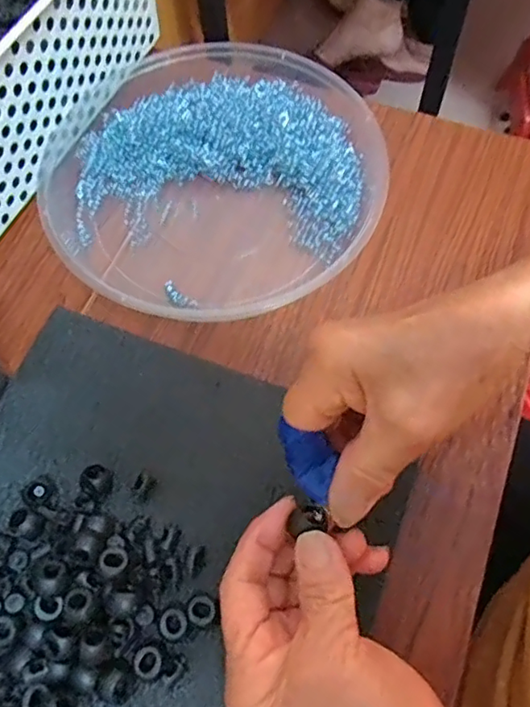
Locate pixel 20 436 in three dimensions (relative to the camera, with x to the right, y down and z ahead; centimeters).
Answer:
(-14.6, 5.0, 34.0)

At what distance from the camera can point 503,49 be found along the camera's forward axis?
1.31 m

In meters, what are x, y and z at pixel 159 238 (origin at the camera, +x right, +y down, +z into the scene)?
(-0.075, -0.082, 0.404)

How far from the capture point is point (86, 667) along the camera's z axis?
275mm

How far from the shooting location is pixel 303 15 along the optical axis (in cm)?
128.0

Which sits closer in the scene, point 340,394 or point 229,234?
point 340,394

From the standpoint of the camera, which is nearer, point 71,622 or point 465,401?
point 465,401

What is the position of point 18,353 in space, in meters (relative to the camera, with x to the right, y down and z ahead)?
(-0.160, 0.000, 0.370)

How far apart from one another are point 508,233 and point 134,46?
325 millimetres

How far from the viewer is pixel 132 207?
16.31 inches

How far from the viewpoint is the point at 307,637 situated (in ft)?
0.74

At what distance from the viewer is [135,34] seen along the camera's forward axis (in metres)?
0.45

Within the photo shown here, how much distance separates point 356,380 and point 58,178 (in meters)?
0.29

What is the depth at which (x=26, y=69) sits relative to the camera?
1.184ft

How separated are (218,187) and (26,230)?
145 mm

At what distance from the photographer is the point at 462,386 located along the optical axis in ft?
0.71

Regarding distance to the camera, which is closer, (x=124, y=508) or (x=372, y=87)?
(x=124, y=508)

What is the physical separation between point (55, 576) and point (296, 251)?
249mm

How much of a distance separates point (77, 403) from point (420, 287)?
9.39 inches

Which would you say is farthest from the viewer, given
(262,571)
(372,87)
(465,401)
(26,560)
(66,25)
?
(372,87)

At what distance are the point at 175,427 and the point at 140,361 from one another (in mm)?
49

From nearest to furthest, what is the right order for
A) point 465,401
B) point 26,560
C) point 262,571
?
1. point 465,401
2. point 262,571
3. point 26,560

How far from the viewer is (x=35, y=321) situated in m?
0.38
